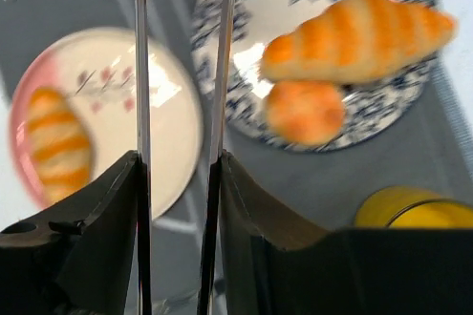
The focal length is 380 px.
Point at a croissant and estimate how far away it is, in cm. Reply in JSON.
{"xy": [369, 35], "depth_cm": 28.1}
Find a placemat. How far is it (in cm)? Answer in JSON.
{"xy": [428, 150], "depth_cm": 33.6}
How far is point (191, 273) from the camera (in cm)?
37.5
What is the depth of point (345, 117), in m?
0.34
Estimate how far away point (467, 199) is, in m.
0.33
